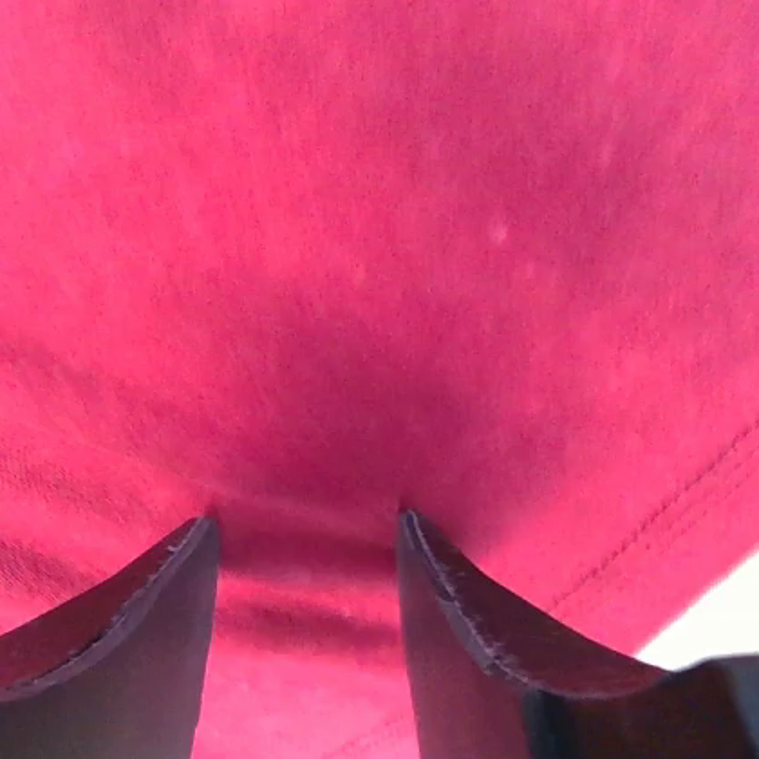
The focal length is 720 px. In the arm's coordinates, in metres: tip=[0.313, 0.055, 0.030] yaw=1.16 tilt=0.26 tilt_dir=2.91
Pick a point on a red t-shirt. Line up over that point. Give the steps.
Red t-shirt: pixel (327, 217)
Going straight down, the gripper lands at: (306, 527)
Offset right in the image: about 0.006 m
Offset up in the image: about 0.066 m
Image right, in the arm's axes = (cos(yaw), sin(yaw)) = (cos(1.16), sin(1.16)) = (0.399, 0.917)
Image up, in the arm's axes = (-sin(yaw), cos(yaw)) = (-0.917, 0.399)
Move = offset right * image right + offset up * image up = 0.006 * (0.399, 0.917) + 0.066 * (-0.917, 0.399) = (-0.058, 0.032) m
Target = tip + move = (0.313, 0.055) + (-0.058, 0.032) = (0.255, 0.087) m
Length of the move = sqrt((-0.058)^2 + 0.032^2) = 0.066 m
Lined up already (within 0.02 m)? 0.066 >= 0.02, so no
